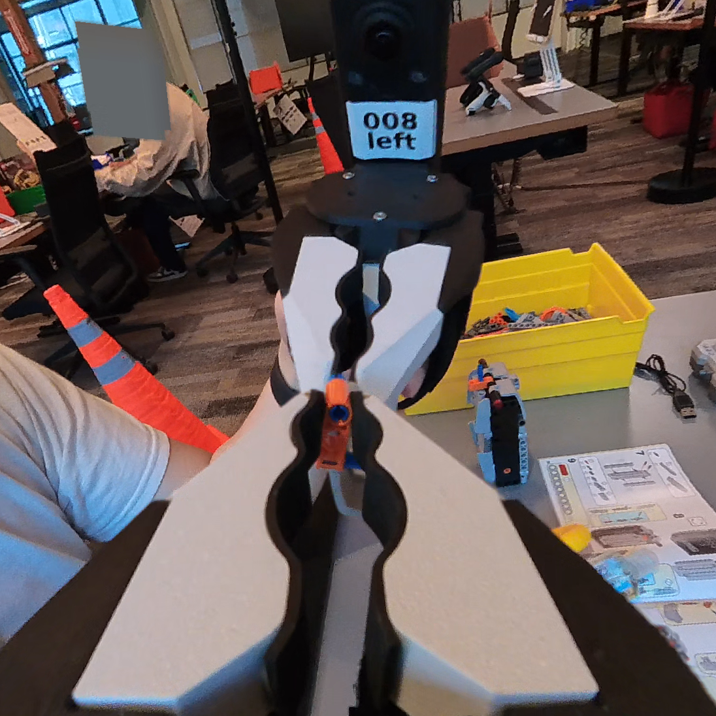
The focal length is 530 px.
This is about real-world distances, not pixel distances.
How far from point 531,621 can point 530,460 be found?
51.4 cm

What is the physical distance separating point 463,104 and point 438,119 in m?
1.978

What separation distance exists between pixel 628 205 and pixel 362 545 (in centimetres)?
328.3

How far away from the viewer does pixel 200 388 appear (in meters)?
2.375

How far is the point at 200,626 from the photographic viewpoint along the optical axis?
6.7 centimetres

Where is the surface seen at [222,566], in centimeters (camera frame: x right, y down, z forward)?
(-2.1, 3.3, 7.7)

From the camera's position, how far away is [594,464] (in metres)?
0.527

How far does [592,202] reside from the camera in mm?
3380

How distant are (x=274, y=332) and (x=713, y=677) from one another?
252.2 cm

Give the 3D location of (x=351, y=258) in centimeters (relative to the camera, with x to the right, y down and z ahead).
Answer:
(-0.3, -3.8, 22.3)

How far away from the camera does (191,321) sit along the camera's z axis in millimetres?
3111

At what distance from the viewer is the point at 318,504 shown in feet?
1.717

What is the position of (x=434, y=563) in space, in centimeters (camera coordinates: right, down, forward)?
(1.2, 3.3, 7.9)

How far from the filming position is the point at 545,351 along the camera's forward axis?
0.602m

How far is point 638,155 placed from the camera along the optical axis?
400.9cm

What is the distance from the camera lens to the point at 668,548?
41.2 centimetres
